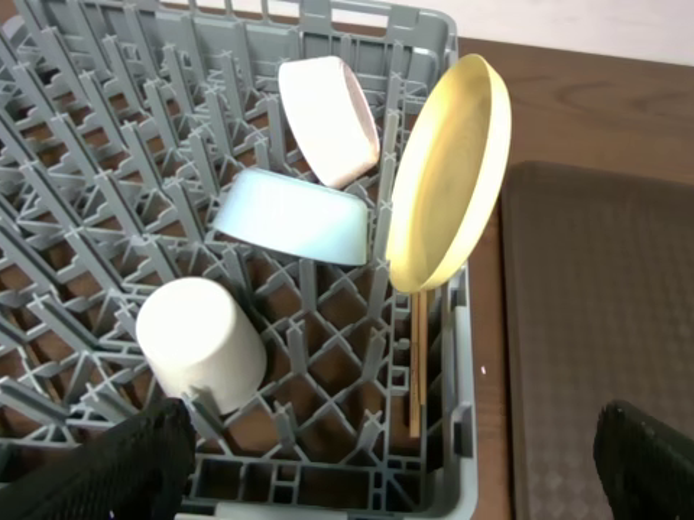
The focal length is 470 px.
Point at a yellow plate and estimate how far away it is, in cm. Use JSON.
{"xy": [451, 165], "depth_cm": 38.9}
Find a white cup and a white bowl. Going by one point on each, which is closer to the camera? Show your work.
White cup: at (198, 340), depth ≈ 27.4 cm
White bowl: at (328, 117), depth ≈ 36.6 cm
Compare the depths: 27.4 < 36.6
Answer: white cup
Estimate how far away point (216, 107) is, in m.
0.427
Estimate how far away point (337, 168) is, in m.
0.389
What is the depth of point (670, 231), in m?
0.500
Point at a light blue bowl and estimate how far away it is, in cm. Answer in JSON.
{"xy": [291, 217], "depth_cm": 31.2}
